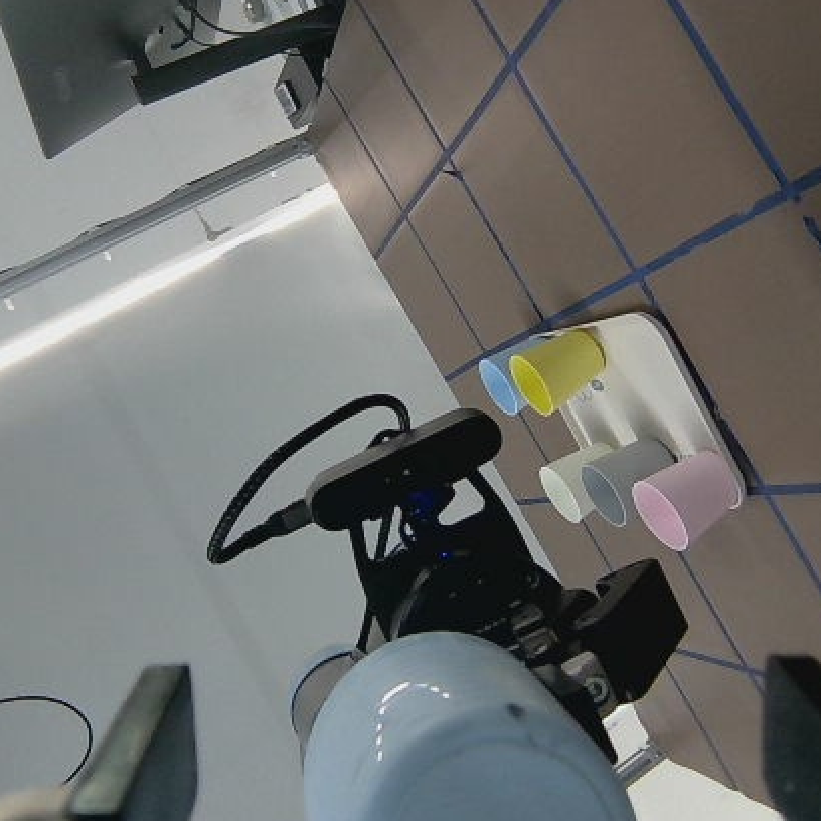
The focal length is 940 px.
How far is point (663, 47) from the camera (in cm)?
70.8
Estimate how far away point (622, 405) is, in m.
1.048
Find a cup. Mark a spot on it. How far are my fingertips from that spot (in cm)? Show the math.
Where the fingertips would meet: at (473, 681), depth ≈ 16.0 cm
Cup: at (554, 369), depth ≈ 102.1 cm
Forward = object depth - fingertip depth = 102.1 - 16.0 = 86.1 cm
Right of the fingertips ≈ 15.1 cm
Down from the fingertips ≈ -3.0 cm
Distance = √(forward² + right² + down²) = √(86.1² + 15.1² + (-3.0)²) = 87.5 cm
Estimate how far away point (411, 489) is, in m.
0.391
